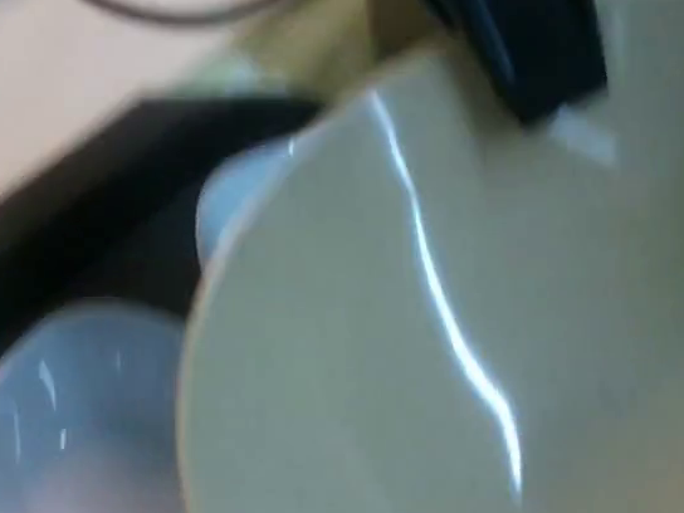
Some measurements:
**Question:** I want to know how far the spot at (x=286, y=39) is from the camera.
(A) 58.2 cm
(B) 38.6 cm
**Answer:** A

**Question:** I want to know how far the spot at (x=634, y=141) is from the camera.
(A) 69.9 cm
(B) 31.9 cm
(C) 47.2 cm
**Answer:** B

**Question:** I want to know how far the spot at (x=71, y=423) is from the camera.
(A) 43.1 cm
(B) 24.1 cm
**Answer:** A

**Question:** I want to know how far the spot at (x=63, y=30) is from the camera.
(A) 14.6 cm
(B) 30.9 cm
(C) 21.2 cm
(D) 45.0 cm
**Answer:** D

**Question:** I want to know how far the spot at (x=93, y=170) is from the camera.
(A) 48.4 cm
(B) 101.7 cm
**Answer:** A

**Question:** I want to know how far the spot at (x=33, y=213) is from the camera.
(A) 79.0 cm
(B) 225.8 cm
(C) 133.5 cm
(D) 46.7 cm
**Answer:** D

